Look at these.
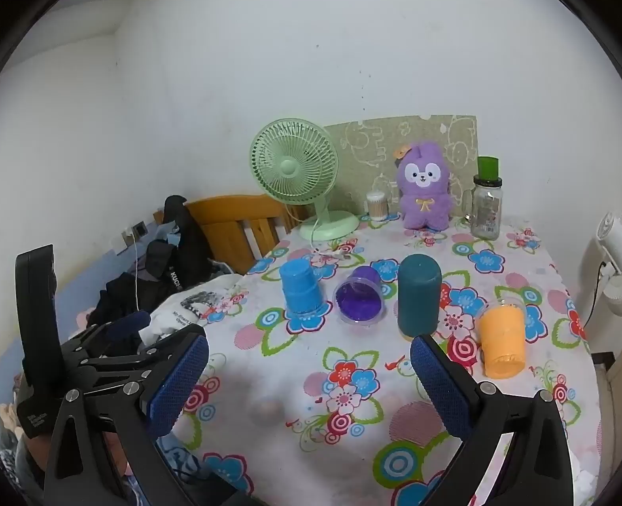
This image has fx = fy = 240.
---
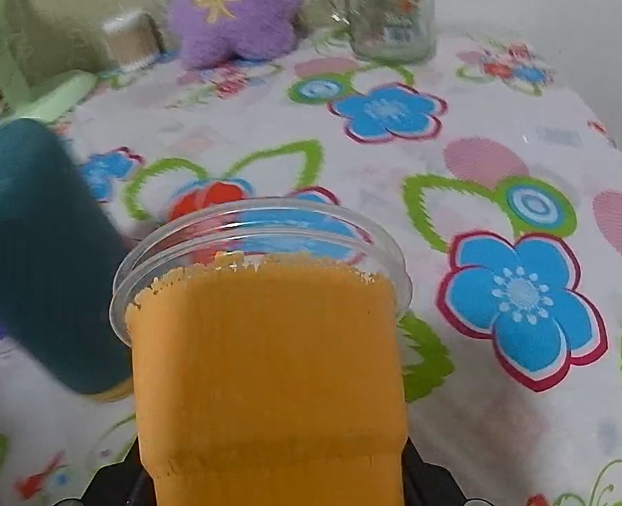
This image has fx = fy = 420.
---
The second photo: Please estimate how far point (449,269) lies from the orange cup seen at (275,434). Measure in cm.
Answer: Approx. 13.8 centimeters.
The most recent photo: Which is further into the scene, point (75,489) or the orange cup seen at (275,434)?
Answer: Point (75,489).
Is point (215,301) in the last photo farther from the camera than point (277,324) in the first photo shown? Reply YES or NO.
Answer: NO.
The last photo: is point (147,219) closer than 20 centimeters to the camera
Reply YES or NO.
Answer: NO.
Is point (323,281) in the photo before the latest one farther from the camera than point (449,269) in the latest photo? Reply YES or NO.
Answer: YES.
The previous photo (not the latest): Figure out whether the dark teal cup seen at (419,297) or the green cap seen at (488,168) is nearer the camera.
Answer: The dark teal cup.
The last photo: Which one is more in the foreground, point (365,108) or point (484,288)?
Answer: Point (484,288).
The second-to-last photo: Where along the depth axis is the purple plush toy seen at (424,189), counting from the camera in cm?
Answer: Approx. 52.9 centimeters.
